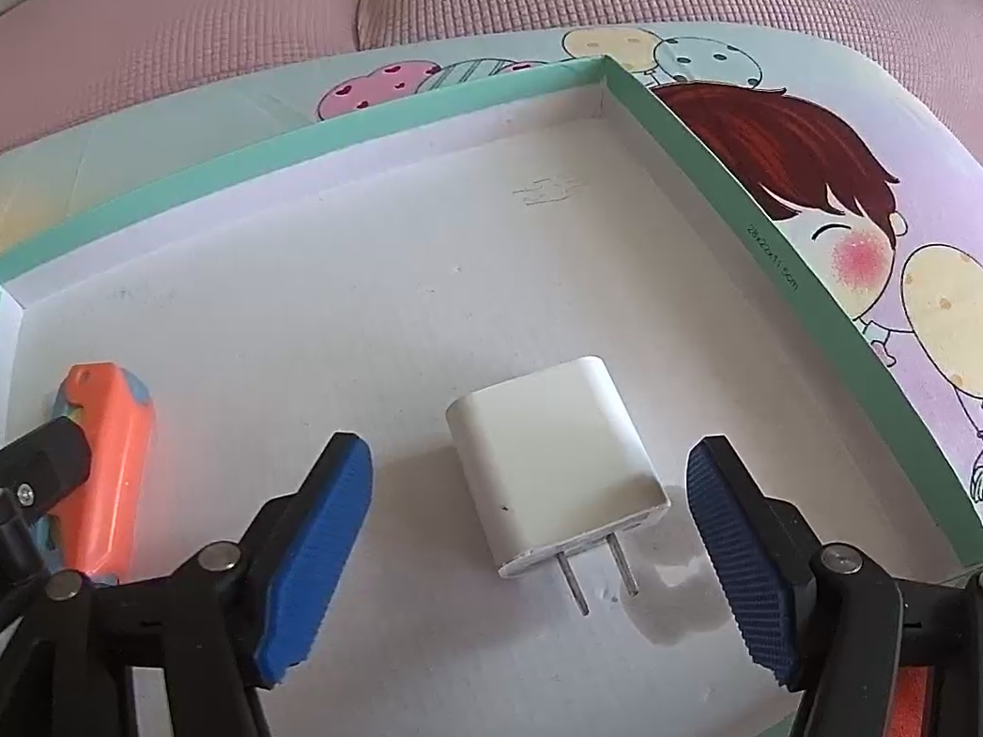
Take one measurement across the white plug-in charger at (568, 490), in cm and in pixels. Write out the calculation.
Real span ≈ 4.1 cm
Edge pixels: (480, 521), (651, 461)
Span in the image = √((651 − 480)² + (521 − 461)²) = 181 px
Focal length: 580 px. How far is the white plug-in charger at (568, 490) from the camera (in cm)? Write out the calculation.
Distance from the camera = focal length × real span ÷ span in the image = 580 × 4.1 ÷ 181 = 13.1 cm
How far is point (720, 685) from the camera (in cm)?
11.2
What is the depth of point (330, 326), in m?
0.180
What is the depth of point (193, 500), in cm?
14.3
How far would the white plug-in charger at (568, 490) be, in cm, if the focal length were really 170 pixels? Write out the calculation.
Distance from the camera = focal length × real span ÷ span in the image = 170 × 4.1 ÷ 181 = 3.9 cm
